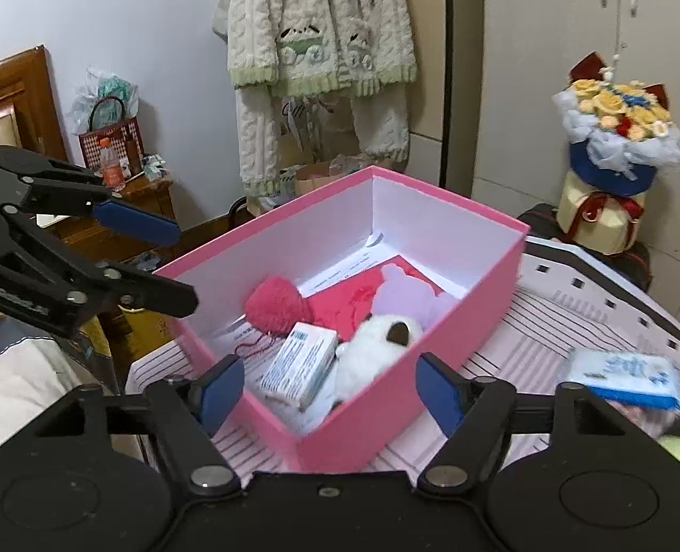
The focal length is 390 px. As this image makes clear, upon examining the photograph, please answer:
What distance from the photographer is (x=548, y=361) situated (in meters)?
0.362

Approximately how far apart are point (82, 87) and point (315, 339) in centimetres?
134.0

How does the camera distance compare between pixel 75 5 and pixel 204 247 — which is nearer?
pixel 204 247

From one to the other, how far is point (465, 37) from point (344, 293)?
104.4 centimetres

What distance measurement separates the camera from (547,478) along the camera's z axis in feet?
0.164

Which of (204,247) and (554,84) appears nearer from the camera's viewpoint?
(204,247)

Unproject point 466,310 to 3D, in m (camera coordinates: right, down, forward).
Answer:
(0.095, 0.026, 0.289)

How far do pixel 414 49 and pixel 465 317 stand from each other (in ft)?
3.670

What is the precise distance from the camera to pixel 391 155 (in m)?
1.325

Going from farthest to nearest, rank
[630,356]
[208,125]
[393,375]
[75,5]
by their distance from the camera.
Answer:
1. [208,125]
2. [75,5]
3. [630,356]
4. [393,375]

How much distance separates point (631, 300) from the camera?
0.431 metres

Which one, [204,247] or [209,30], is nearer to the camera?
[204,247]

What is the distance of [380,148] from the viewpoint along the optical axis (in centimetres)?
130.1

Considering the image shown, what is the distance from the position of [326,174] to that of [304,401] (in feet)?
3.582

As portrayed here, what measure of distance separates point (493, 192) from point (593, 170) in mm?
454

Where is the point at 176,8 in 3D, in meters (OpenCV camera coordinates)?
(-0.611, -1.014, 1.154)

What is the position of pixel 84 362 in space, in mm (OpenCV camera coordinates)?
(-633, 218, 821)

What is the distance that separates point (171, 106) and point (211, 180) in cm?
38.4

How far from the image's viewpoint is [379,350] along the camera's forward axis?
11.62 inches

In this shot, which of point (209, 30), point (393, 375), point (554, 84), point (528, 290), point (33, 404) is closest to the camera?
point (393, 375)

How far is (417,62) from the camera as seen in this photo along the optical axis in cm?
113.2

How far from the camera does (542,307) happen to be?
41.9 centimetres

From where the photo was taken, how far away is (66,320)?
127 mm
